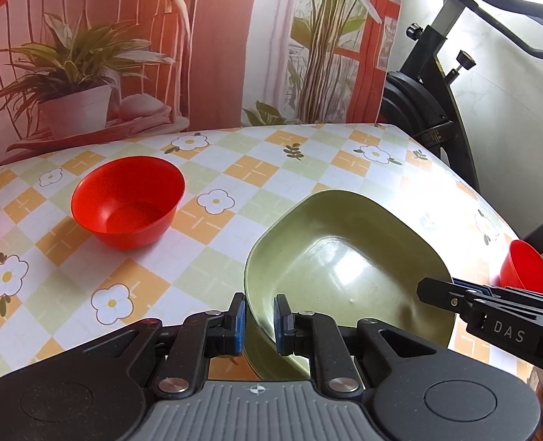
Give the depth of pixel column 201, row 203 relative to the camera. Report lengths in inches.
12.9

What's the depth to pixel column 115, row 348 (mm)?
72

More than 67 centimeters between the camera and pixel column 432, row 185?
No.

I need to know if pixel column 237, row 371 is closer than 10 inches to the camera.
Yes.

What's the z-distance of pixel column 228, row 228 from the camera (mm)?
307

